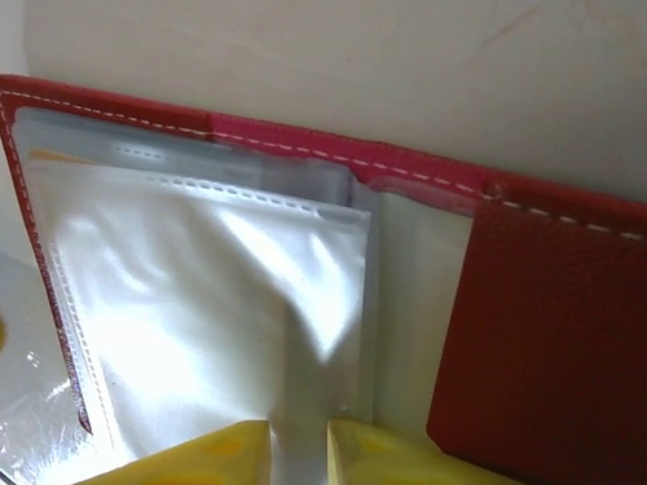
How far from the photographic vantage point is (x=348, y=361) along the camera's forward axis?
79 mm

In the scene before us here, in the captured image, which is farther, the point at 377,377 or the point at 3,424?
the point at 3,424

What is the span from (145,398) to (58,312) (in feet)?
0.109

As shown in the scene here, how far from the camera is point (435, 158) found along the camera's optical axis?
65mm

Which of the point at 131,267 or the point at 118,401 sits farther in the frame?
the point at 118,401

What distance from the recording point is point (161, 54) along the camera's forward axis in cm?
8.2

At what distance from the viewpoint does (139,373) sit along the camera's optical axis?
0.113 metres

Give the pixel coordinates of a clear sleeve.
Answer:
(220, 303)

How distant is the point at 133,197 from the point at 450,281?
55 mm

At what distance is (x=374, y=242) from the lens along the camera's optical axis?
0.069m

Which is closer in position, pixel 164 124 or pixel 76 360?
pixel 164 124

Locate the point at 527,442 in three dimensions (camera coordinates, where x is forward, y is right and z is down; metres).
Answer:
(0.070, 0.028, 0.028)

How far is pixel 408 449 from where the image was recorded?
0.077 metres

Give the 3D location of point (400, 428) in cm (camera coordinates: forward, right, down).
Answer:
(8.2, 1.2, 3.0)

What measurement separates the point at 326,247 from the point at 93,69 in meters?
0.057

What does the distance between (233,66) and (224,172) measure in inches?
0.62

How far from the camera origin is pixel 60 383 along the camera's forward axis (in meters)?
0.160

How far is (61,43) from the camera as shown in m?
0.094
